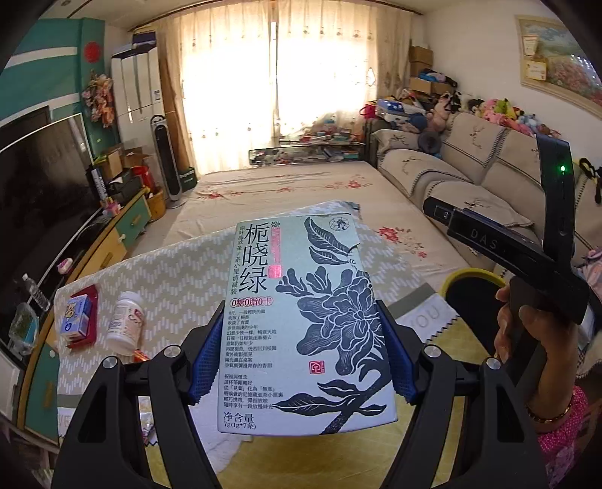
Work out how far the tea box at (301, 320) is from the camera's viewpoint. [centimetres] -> Depth: 10 cm.
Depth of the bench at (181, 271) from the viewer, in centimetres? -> Estimated at 33 cm.
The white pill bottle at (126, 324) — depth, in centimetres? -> I'd estimate 22 cm.
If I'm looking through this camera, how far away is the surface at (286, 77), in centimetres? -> The surface at (286, 77) sits about 204 cm away.
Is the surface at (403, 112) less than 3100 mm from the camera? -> yes
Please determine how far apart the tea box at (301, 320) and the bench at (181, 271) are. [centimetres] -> Approximately 30 cm.
